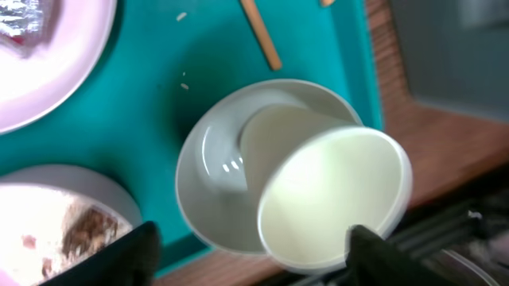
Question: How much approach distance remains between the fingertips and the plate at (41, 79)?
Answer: Around 7.1 cm

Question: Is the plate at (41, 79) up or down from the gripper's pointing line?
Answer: Up

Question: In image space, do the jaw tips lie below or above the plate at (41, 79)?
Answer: Below

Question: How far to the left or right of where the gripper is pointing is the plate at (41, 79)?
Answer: 11.7 cm to the left

